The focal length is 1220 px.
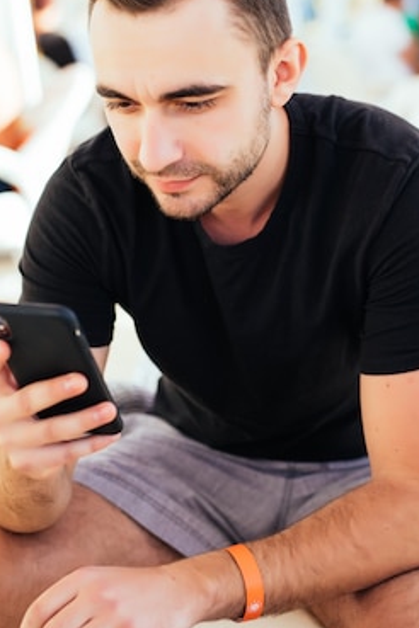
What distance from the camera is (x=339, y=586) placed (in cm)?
153

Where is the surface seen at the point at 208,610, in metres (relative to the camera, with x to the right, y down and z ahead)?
(0.00, 0.33, 1.38)

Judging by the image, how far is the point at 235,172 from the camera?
1559 millimetres

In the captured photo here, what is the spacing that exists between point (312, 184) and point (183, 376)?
354 millimetres

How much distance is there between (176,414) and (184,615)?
0.73 metres

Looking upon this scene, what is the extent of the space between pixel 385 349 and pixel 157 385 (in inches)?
27.9

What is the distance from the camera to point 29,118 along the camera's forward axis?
518 centimetres

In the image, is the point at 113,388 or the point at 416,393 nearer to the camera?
the point at 416,393

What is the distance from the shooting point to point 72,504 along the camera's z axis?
1757mm

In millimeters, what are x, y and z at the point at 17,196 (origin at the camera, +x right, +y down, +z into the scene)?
(-761, -467, 4836)

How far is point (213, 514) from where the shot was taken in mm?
1835

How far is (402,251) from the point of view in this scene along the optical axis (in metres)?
1.56

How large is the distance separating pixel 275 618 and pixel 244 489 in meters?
0.24

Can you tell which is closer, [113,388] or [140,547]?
[140,547]

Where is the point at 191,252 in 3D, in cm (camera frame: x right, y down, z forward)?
(-3, -9, 173)

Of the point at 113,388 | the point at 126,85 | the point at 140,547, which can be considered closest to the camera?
the point at 126,85

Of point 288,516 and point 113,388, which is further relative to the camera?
point 113,388

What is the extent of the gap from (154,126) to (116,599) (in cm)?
57

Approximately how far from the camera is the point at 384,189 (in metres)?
1.59

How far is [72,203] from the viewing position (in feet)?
5.68

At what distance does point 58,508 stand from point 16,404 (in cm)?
34

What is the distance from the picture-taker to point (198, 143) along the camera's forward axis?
1.52 m

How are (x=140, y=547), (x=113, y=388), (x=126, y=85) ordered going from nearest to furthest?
1. (x=126, y=85)
2. (x=140, y=547)
3. (x=113, y=388)
